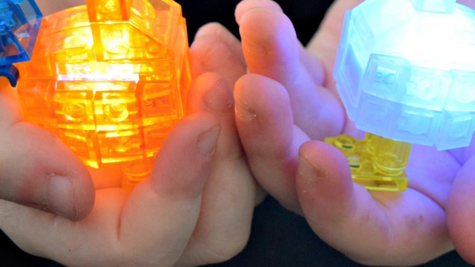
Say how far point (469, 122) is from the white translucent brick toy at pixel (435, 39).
2cm
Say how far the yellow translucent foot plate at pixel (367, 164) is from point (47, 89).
7cm
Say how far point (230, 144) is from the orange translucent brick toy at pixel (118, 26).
3cm
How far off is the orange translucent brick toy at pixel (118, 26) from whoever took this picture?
17cm
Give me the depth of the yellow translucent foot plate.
18cm
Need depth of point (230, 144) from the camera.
16cm
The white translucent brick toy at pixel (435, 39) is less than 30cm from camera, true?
yes
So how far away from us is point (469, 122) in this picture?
18cm
